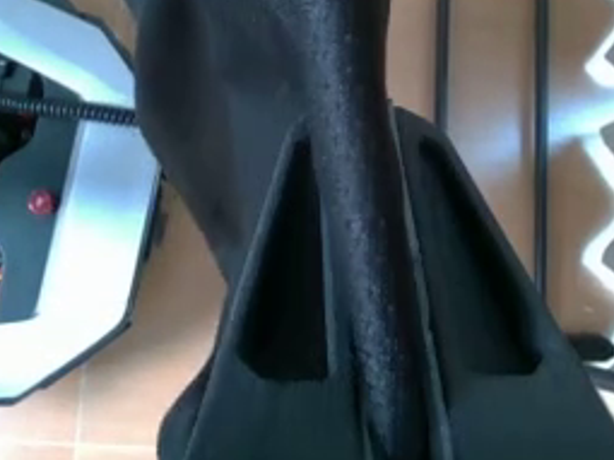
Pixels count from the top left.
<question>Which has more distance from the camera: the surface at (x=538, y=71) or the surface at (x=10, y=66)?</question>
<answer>the surface at (x=538, y=71)</answer>
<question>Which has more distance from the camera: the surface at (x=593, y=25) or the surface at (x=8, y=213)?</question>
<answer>the surface at (x=593, y=25)</answer>
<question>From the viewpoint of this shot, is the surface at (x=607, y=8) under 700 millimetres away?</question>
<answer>no</answer>
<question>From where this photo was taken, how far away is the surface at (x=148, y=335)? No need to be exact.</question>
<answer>roughly 1085 millimetres</answer>
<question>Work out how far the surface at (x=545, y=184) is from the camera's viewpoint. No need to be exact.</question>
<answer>roughly 1134 millimetres</answer>
